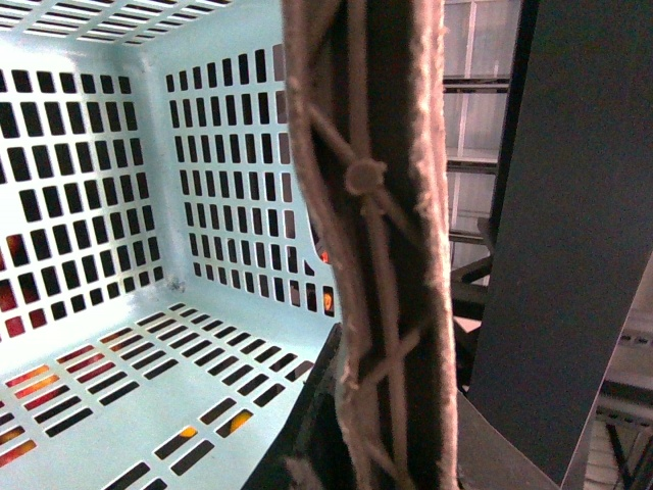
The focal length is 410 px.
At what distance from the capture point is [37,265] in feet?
0.905

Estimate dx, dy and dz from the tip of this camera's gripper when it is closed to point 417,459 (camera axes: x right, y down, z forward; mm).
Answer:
(5, 10, -40)

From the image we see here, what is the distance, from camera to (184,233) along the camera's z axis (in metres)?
0.348

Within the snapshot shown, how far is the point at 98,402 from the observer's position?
0.829 feet

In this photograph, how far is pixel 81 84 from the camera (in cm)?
27.6

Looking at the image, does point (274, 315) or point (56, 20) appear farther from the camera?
point (274, 315)

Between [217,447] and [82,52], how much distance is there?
0.268 m

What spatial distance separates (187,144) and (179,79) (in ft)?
0.155

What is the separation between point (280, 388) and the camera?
26.4cm

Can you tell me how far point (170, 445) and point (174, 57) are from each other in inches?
10.03

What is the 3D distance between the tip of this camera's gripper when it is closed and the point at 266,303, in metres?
0.229

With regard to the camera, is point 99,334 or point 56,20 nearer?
point 56,20

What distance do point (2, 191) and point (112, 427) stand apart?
0.161m

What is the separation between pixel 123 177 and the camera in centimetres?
31.1

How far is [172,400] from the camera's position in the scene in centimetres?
25.5

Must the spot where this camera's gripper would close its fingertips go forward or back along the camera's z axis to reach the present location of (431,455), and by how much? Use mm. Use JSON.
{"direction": "back", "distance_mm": 44}

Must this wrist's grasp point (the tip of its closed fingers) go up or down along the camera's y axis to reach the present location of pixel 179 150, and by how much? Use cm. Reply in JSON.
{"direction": "up", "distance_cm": 10.0}

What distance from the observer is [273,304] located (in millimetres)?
319

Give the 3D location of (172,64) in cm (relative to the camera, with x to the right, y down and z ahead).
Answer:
(-11.2, -13.4, 29.4)

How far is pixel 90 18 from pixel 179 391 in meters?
0.228

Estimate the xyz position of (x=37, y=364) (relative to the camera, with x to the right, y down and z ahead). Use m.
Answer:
(-0.203, 0.081, 0.283)

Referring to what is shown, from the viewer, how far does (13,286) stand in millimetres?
268

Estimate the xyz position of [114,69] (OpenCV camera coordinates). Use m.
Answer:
(-0.154, -0.131, 0.293)

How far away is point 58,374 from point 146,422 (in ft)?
0.280
